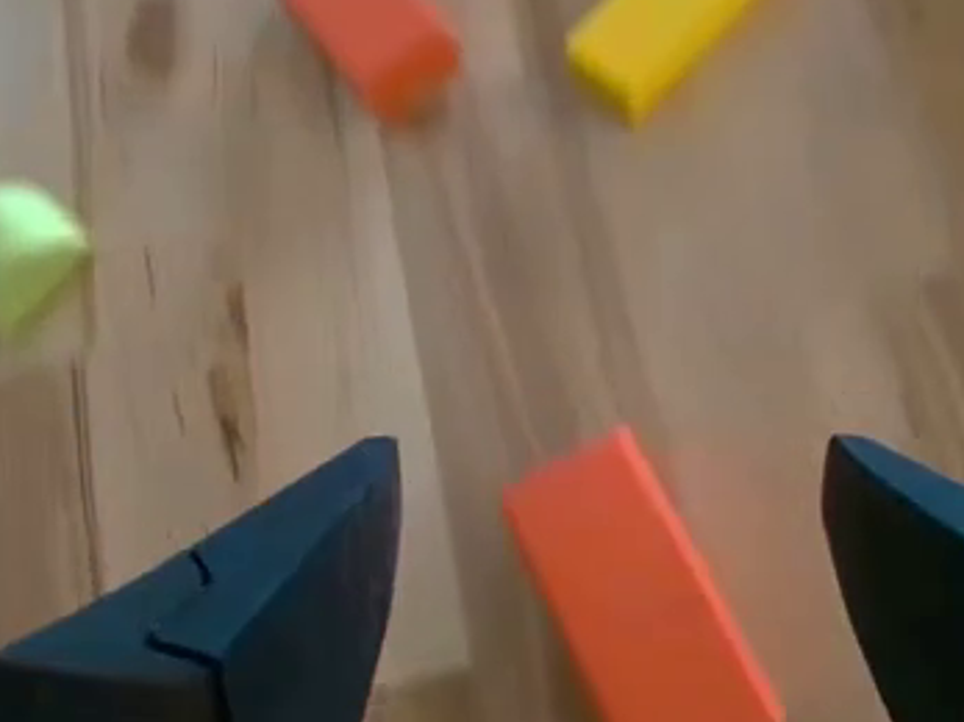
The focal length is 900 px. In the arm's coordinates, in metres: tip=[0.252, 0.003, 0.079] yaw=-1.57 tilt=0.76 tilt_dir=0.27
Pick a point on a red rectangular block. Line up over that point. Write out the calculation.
Red rectangular block: at (645, 609)
Going straight down, the gripper lands at: (674, 538)
Offset right in the image ≈ -0.006 m
Offset up in the image ≈ -0.013 m
Image right, in the arm's axes = (cos(yaw), sin(yaw)) = (cos(-1.57), sin(-1.57)) = (0.001, -1.000)
Image up, in the arm's axes = (-sin(yaw), cos(yaw)) = (1.000, 0.001)
Move = offset right · image right + offset up · image up = -0.006 · (0.001, -1.000) + (-0.013) · (1.000, 0.001) = (-0.013, 0.006) m
New position = tip + move = (0.252, 0.003) + (-0.013, 0.006) = (0.239, 0.009) m
Distance to move = √((-0.013)² + 0.006²) = 0.014 m
Lined up to begin with (within 0.02 m)? 0.014 < 0.02, so yes
